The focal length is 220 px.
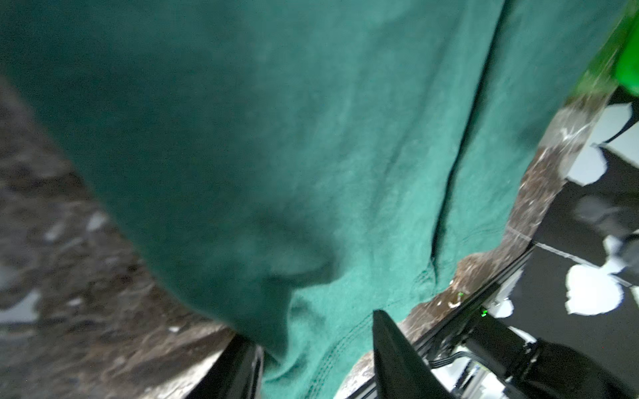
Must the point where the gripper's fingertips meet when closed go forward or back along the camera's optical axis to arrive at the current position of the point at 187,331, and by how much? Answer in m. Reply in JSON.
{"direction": "back", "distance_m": 0.020}

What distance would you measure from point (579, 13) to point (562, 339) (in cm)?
67.6

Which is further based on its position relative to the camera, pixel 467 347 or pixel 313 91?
pixel 467 347

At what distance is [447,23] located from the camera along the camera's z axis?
76 mm

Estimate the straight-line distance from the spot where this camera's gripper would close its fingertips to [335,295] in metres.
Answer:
0.016

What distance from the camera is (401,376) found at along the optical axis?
0.209 ft

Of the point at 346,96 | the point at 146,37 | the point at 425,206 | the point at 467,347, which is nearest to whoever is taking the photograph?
the point at 146,37

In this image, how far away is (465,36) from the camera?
83mm

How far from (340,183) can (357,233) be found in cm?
2.7

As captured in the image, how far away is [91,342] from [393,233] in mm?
113

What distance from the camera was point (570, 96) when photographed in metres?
0.202

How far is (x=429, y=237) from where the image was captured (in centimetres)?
13.6

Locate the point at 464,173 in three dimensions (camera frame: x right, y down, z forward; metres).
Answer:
(0.084, -0.011, 0.125)

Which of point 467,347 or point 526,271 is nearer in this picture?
point 467,347

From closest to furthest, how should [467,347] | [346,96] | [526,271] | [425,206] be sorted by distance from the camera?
[346,96]
[425,206]
[467,347]
[526,271]

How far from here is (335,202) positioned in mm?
83

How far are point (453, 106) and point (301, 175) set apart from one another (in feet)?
0.245

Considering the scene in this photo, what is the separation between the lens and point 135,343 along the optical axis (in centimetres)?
6.7

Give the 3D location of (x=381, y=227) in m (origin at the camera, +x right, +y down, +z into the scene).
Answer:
(0.031, 0.015, 0.104)

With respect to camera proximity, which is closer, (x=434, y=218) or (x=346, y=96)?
(x=346, y=96)

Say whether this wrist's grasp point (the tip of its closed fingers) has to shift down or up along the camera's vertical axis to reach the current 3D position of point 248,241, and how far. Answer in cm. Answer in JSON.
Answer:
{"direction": "up", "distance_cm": 3.6}

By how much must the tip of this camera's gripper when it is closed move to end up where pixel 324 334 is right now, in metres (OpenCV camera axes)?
(0.005, 0.015, 0.016)

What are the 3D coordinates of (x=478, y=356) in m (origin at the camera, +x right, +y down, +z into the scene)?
(0.238, 0.221, 0.324)

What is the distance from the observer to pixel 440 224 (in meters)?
0.140

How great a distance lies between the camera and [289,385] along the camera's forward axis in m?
0.102

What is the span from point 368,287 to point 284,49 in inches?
4.31

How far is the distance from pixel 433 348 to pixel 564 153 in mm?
296
